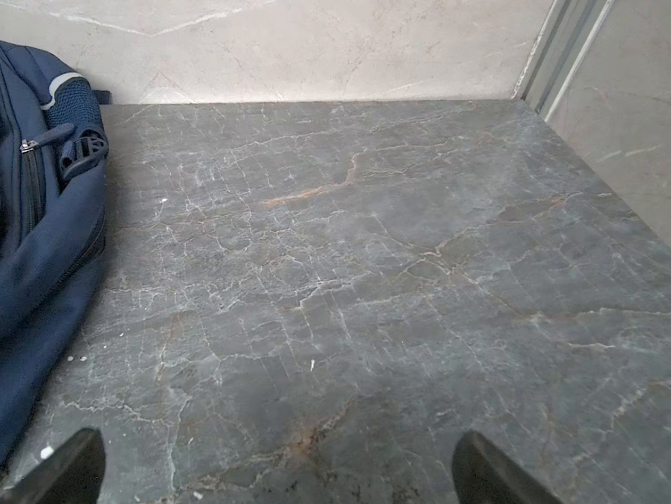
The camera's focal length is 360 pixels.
Okay, the spot at <612, 102> versus the spot at <161, 319>: which one's closer to the camera? the spot at <161, 319>
Okay, the spot at <508, 223> versus the spot at <11, 372>: which one's closer to the camera? the spot at <11, 372>
Okay, the spot at <492, 404> versus the spot at <324, 99>: which one's closer to the camera? the spot at <492, 404>
How far away does the spot at <464, 365> sit from the point where this was shot in centimeters? 21.4cm
